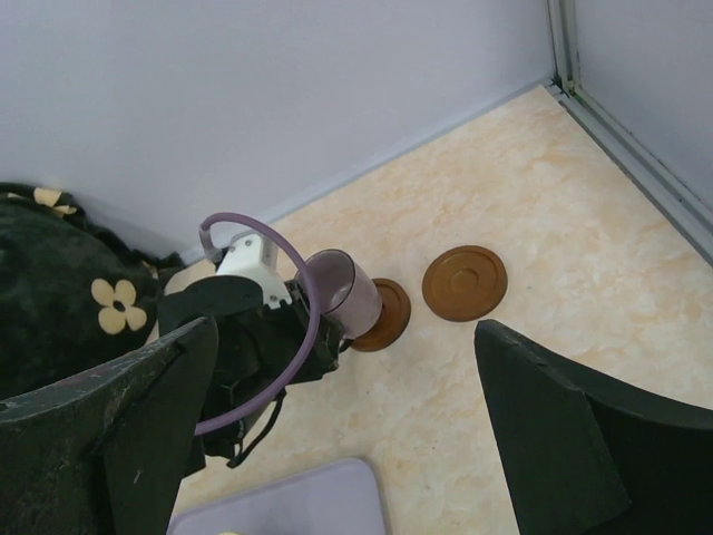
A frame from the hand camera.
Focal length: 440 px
What depth does the camera see pixel (677, 185) at?
about 519 millimeters
Of pixel (539, 477) and pixel (127, 159), which sits deeper in the scene?
pixel (127, 159)
What is the distance between the camera and pixel (184, 36)?
about 604 millimeters
